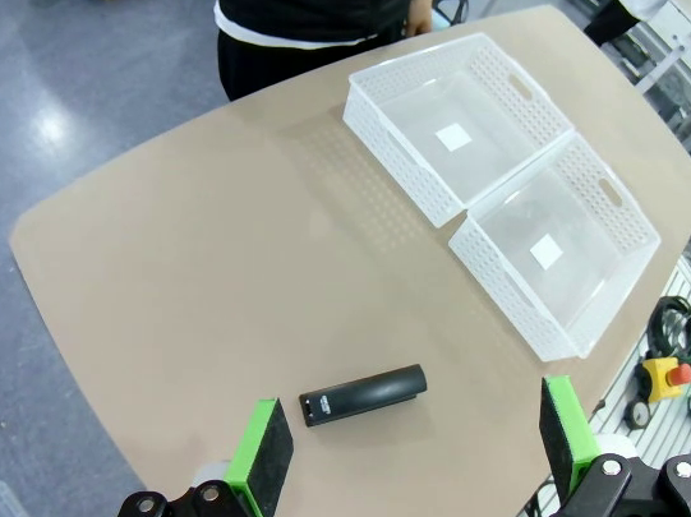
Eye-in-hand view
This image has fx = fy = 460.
For the small black stapler located at (363, 395), the width is 3.1 centimeters.
The true length of the small black stapler located at (363, 395), not its pixel size, is 11.9 centimeters.
